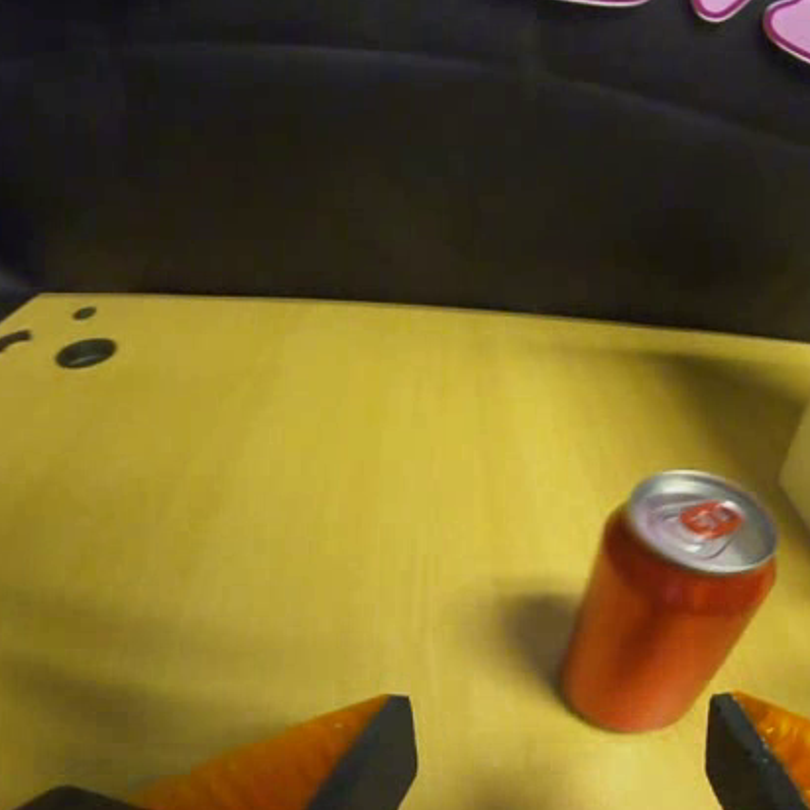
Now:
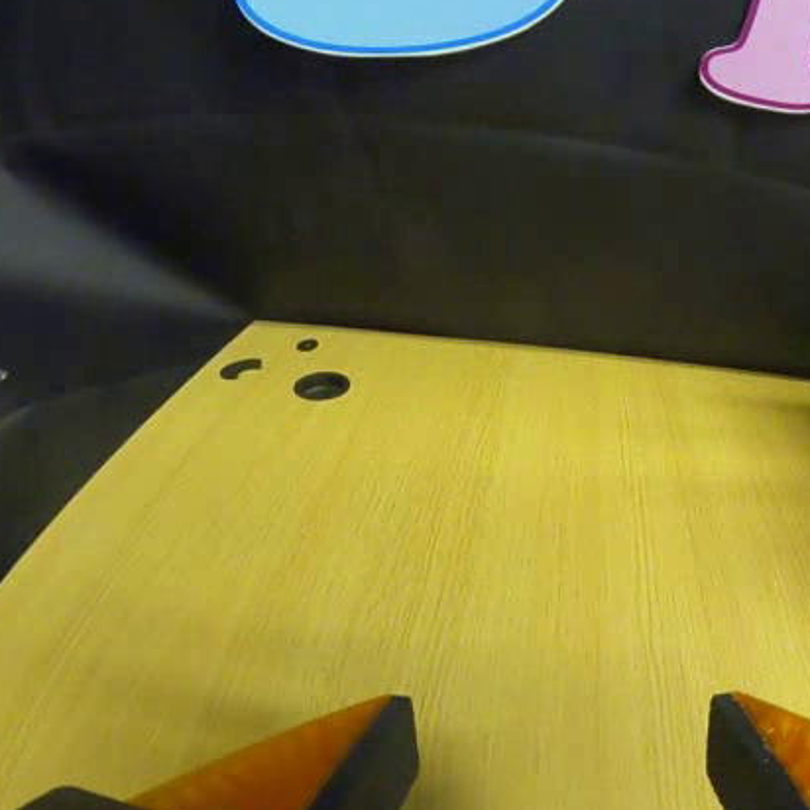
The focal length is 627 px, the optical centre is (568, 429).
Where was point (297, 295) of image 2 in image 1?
[81, 262]
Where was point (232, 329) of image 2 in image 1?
[14, 303]
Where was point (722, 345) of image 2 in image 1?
[543, 285]
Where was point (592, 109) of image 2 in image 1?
[375, 16]
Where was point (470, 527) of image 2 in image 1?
[213, 506]
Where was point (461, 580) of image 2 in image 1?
[191, 572]
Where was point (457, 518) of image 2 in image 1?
[199, 495]
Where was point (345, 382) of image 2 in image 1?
[112, 348]
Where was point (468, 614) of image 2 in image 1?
[194, 614]
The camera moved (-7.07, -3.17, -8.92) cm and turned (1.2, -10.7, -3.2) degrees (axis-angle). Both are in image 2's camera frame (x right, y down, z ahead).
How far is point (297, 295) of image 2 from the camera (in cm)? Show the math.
Match in image 1: (81, 262)
Lens distortion: too large to triangulate
Depth by eye ≈ 58.1 cm
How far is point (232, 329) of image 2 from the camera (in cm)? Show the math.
Match in image 1: (14, 303)
Lens distortion: too large to triangulate
Depth by eye ≈ 59.4 cm
